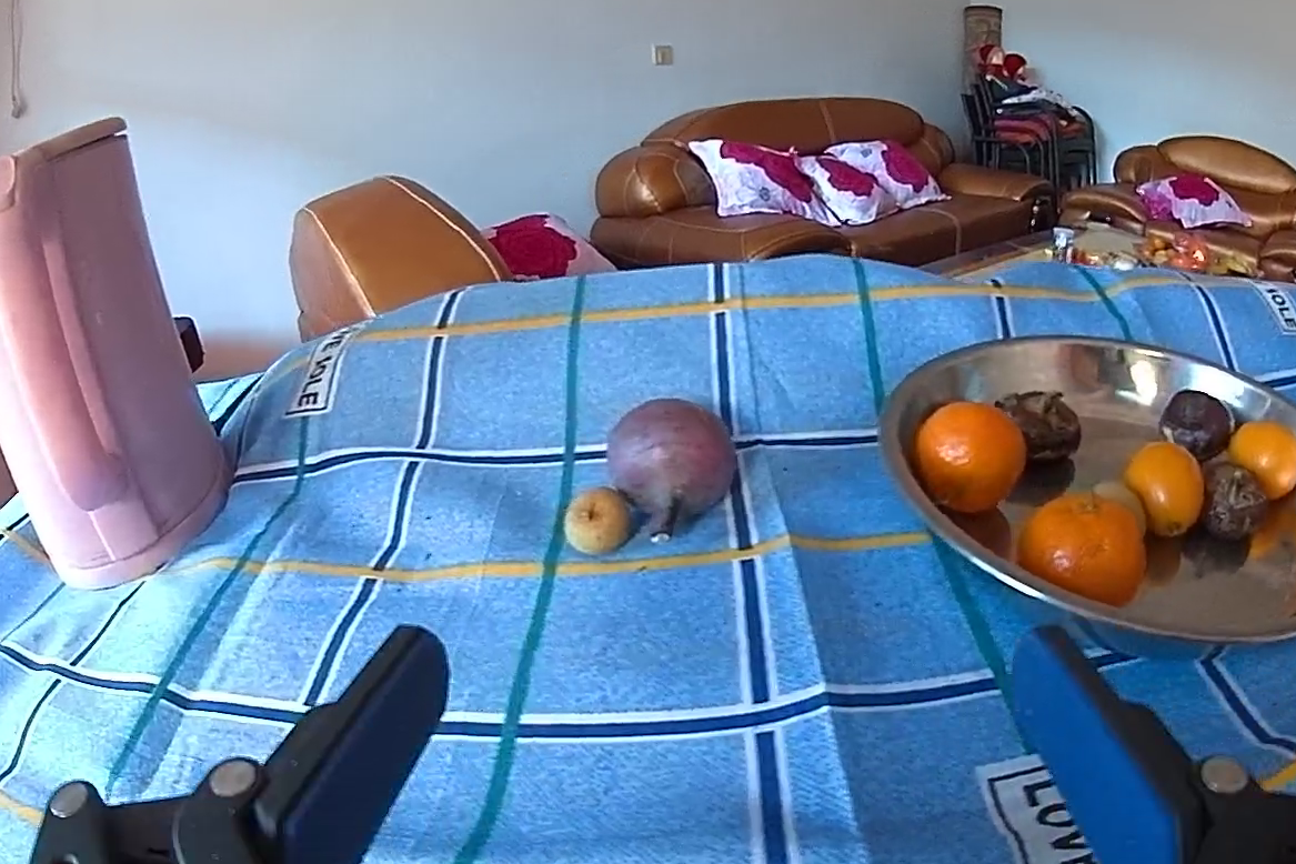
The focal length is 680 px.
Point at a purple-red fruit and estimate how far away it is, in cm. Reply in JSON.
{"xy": [671, 454], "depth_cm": 26.3}
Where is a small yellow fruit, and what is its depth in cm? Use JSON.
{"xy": [596, 520], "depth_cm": 25.9}
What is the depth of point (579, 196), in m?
2.552
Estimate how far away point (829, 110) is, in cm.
293.6
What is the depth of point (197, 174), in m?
1.594
